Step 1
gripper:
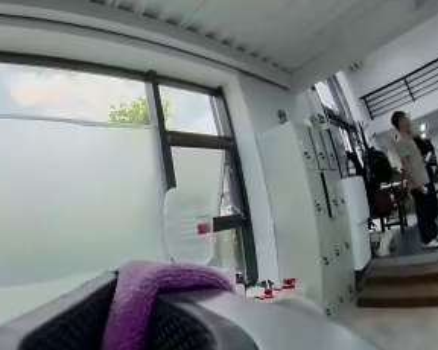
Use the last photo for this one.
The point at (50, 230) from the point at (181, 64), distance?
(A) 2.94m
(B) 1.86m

(B)

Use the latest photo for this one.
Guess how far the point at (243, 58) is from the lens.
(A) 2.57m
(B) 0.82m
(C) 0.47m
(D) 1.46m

(A)

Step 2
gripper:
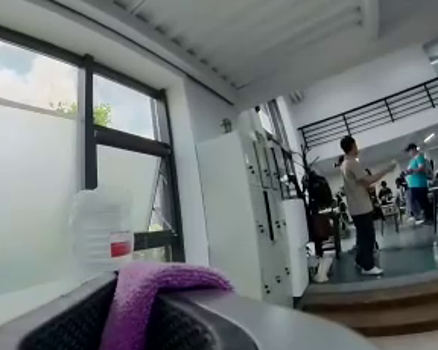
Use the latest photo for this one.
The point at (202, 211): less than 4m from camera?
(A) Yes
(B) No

(A)

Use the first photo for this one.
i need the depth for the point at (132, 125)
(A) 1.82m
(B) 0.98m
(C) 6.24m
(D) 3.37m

(A)

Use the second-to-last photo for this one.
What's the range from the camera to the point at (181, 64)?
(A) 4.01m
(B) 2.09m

(B)

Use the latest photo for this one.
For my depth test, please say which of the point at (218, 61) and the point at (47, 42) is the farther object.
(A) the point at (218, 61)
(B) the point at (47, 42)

(A)

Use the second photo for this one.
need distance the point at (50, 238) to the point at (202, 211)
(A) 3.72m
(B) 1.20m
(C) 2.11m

(B)

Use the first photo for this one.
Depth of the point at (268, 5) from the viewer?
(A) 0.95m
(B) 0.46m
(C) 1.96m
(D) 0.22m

(C)

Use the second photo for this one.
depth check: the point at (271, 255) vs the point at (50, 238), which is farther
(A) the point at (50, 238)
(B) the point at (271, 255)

(B)

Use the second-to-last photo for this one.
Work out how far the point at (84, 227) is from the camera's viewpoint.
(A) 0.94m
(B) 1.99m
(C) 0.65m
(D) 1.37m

(D)

